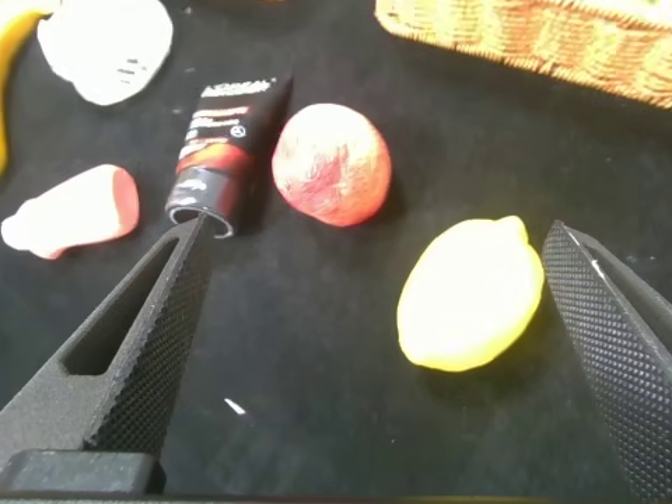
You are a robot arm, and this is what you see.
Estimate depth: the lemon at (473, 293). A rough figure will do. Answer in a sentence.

The distance between the lens and the lemon at (473, 293) is 21 centimetres.

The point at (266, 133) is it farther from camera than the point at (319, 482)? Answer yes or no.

Yes.

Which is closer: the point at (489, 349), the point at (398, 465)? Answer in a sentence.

In the comparison between the point at (489, 349) and the point at (398, 465), the closer to the camera is the point at (489, 349).

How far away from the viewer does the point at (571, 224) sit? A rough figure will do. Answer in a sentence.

Along the camera's viewing axis, the point at (571, 224) is 25 centimetres out.

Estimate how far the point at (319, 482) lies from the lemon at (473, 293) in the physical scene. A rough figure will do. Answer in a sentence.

The straight-line distance between the lemon at (473, 293) and the point at (319, 482) is 15 centimetres.

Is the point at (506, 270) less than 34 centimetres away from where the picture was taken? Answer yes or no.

Yes.

